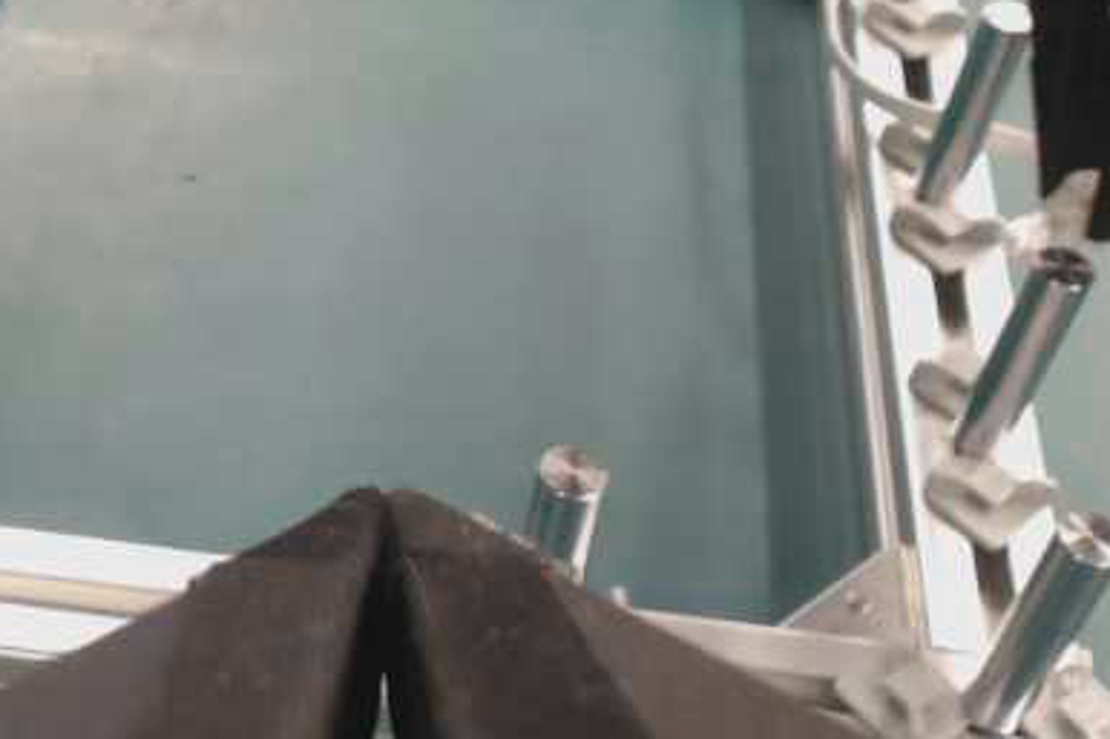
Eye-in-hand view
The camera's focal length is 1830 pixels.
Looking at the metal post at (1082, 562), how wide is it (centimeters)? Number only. 1.1
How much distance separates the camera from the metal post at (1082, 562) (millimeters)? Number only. 302
